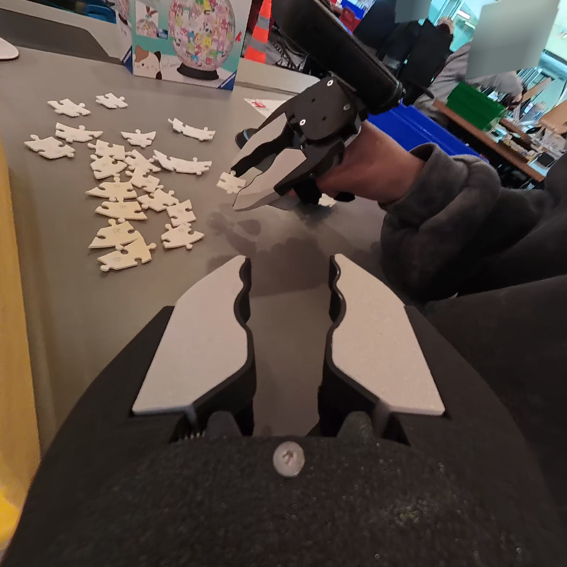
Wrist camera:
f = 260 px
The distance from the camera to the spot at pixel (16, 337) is 12.1 cm.
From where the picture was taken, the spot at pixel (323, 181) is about 26.4 cm away.
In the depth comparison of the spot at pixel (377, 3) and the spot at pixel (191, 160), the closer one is the spot at pixel (191, 160).
